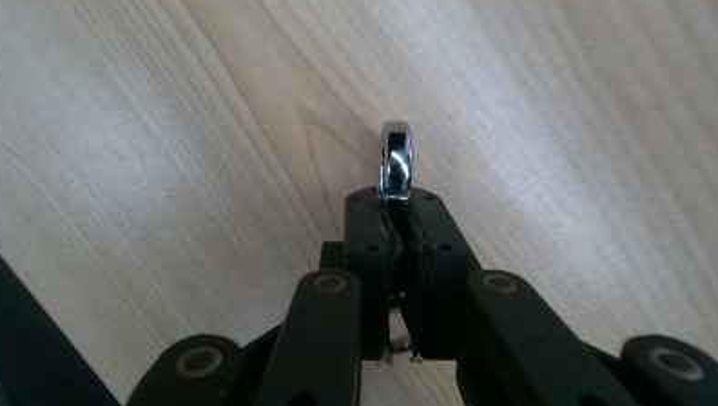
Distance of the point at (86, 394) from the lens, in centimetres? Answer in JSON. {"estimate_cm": 12.2}
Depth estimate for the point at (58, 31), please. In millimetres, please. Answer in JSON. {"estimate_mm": 110}
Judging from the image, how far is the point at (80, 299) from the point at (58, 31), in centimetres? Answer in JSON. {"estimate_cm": 7.9}
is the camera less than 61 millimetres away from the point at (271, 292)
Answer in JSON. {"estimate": false}
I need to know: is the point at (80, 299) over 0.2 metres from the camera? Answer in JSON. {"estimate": false}
